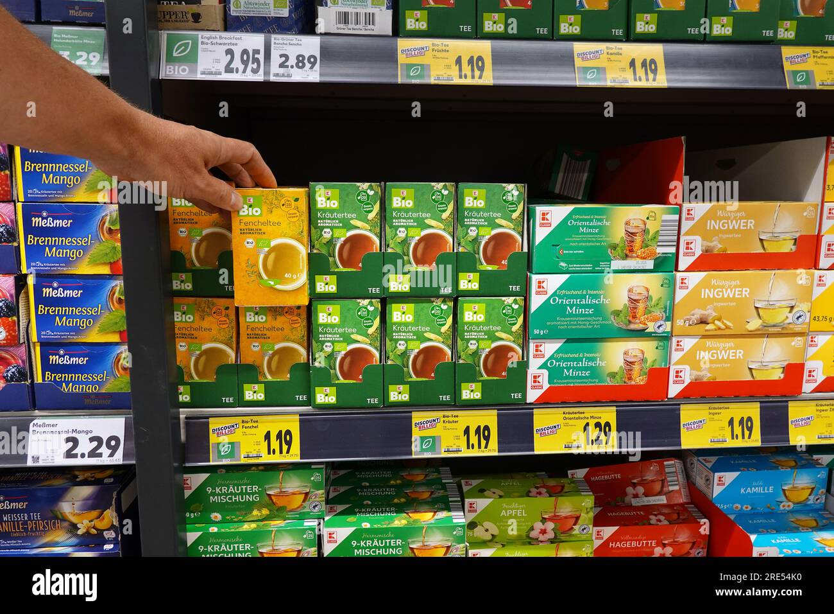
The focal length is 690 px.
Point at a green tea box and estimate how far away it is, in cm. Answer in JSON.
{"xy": [600, 306], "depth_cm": 67.9}
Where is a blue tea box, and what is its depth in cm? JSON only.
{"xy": [762, 482], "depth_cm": 78.1}
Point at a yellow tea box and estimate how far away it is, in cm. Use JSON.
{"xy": [747, 236], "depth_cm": 68.0}
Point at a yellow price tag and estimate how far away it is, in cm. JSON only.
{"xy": [620, 64], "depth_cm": 63.0}
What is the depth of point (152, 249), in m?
0.608
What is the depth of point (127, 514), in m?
0.714
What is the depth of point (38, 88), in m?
0.488
